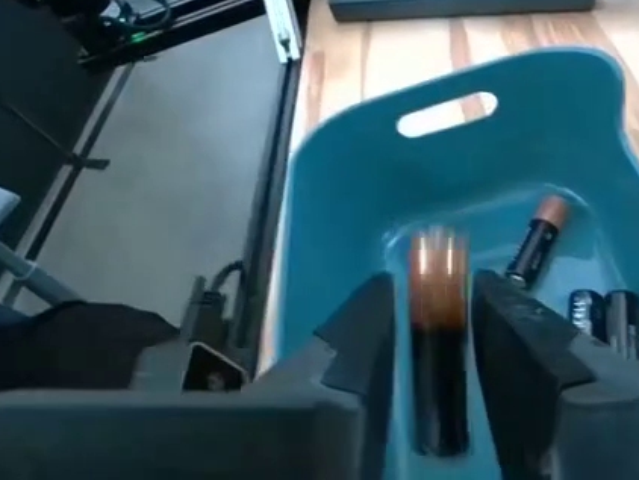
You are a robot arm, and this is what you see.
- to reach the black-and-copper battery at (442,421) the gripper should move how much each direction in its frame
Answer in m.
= right: 0.002, down: 0.020, back: 0.017
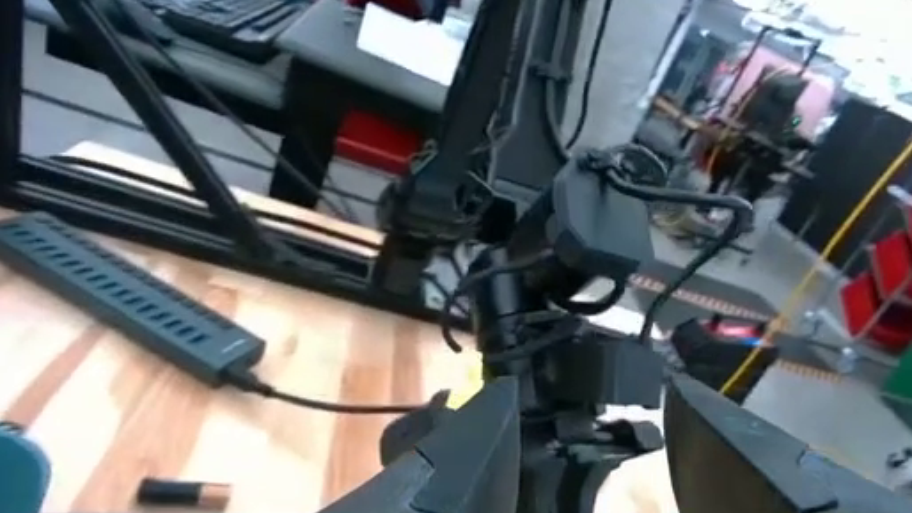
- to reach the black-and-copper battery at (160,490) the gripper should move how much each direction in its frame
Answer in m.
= left: 0.238, down: 0.170, forward: 0.185
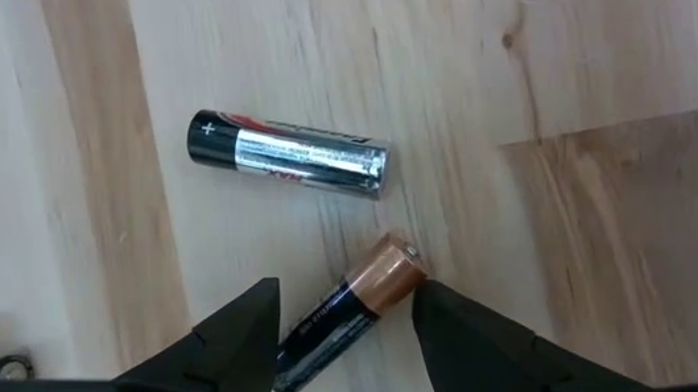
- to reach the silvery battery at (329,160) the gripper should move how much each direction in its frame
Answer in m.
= left: 0.006, up: 0.037, back: 0.005
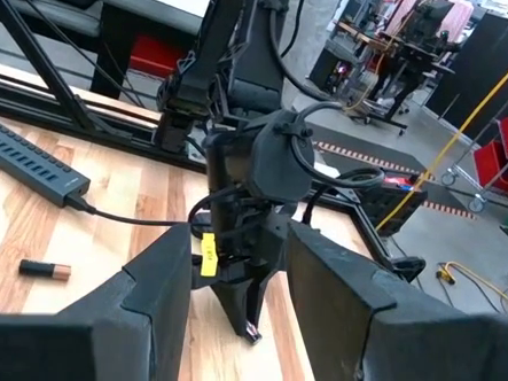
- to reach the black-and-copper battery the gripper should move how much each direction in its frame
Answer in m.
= left: 0.179, down: 0.159, forward: 0.216
